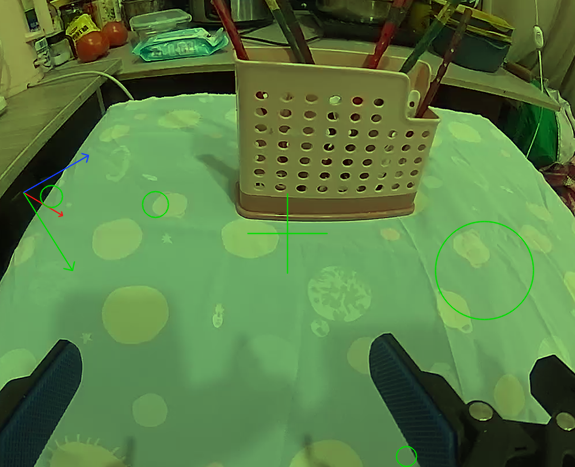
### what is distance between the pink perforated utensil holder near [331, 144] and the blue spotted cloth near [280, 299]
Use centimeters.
Approx. 13.5 centimetres

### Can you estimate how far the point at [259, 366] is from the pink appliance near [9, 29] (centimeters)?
Approx. 70.8 centimetres

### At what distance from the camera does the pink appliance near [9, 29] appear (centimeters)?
Approx. 42.4 centimetres

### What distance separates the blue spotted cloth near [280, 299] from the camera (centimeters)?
Approx. 26.9 centimetres

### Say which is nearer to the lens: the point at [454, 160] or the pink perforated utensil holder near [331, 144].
The pink perforated utensil holder near [331, 144]

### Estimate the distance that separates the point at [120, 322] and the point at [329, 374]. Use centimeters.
Approx. 15.8 centimetres

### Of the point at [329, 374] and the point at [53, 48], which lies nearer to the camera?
The point at [329, 374]

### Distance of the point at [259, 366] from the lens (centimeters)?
Approx. 22.9 centimetres

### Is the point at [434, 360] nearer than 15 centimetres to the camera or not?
Nope

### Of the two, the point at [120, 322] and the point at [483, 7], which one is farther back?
The point at [483, 7]

